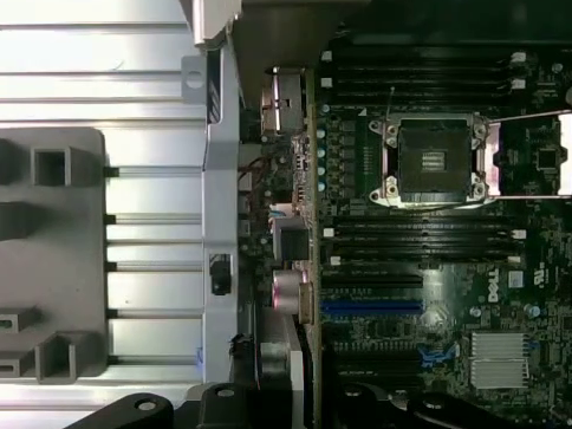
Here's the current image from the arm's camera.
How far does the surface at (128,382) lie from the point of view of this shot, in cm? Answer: 38.4 centimeters
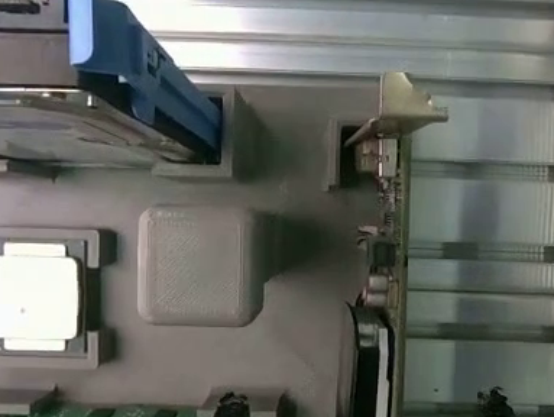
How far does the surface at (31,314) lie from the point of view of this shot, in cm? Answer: 26.8 centimeters
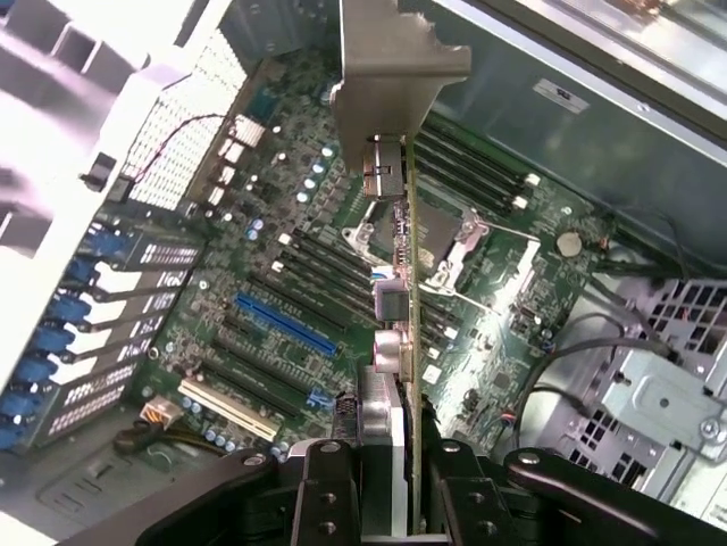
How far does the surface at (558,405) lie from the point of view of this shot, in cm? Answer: 37.5 centimeters
